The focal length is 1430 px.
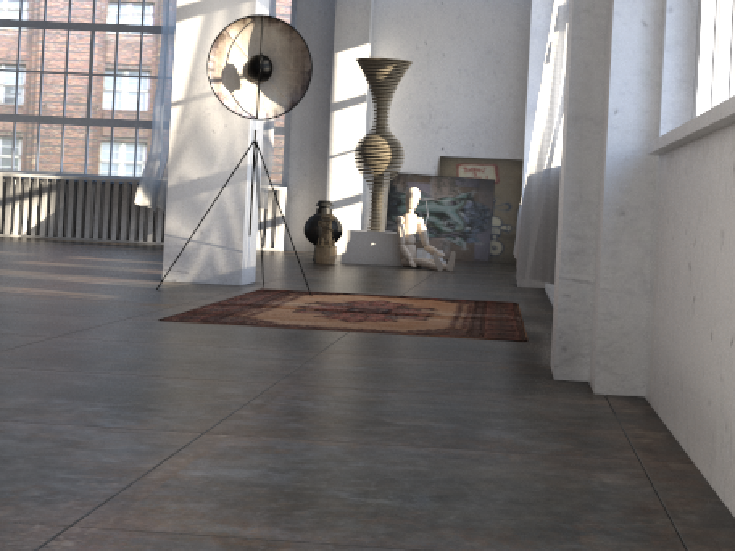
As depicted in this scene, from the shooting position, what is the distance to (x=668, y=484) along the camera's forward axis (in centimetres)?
326

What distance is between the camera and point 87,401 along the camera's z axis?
13.6ft

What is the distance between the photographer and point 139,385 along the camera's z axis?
4544mm

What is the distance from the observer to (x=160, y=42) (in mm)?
19476

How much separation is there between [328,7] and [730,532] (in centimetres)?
1704

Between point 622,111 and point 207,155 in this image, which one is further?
point 207,155

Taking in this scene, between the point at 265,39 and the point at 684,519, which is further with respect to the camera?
the point at 265,39

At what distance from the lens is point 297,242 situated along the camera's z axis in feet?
63.7

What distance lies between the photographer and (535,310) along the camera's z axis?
366 inches

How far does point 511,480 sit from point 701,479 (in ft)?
1.57

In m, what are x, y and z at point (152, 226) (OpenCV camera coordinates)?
(-2.89, -0.67, 19.26)

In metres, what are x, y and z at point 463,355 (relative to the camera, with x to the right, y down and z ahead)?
(0.41, 0.33, 6.04)

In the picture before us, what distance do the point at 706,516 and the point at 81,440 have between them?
1491mm

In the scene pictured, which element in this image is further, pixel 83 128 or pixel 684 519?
pixel 83 128

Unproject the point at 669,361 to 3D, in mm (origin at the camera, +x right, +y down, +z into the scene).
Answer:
(887, 252, 4180)

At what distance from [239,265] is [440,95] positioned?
919cm

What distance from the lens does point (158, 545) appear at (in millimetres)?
2466

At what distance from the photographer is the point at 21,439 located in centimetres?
346

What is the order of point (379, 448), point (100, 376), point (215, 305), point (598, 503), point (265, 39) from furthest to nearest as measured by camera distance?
point (265, 39) > point (215, 305) > point (100, 376) > point (379, 448) > point (598, 503)

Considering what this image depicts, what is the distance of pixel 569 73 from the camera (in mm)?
5230

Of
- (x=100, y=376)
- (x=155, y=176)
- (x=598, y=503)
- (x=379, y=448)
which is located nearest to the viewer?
(x=598, y=503)

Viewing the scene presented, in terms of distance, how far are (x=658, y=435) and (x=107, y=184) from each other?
1599 centimetres

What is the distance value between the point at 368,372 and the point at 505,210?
45.8 feet
